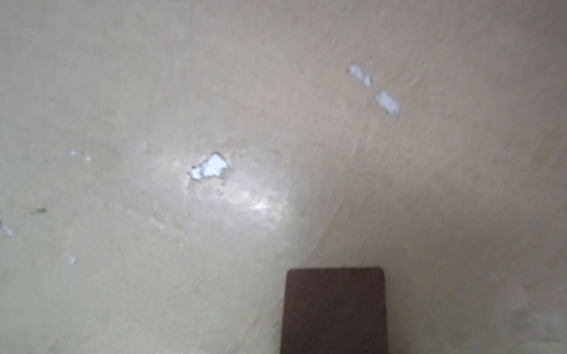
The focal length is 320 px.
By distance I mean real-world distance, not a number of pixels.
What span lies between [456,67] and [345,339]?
71 mm

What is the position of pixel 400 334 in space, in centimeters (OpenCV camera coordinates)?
(3.7, 4.6, 9.2)

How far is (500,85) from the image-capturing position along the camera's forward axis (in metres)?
0.072

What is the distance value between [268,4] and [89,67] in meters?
0.051

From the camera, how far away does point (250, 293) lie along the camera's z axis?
102mm

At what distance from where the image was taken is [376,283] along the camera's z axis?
0.286 ft

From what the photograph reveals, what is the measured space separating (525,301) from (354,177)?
6.1cm

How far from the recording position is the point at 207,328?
11.0 cm

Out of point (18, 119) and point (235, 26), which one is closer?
point (235, 26)

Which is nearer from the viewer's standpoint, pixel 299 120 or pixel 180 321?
pixel 299 120

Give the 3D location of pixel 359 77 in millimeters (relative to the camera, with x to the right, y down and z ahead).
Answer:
(20, -23, 80)

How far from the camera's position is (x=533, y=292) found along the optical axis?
7.8 centimetres

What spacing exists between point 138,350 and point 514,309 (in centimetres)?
12.5

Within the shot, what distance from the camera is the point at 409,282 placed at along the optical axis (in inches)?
3.45

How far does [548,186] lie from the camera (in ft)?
0.238

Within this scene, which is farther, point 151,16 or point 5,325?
point 5,325

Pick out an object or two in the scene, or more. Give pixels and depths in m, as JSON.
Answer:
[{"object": "dark brown wooden cube", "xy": [334, 324], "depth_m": 0.084}]

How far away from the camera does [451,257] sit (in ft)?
0.271
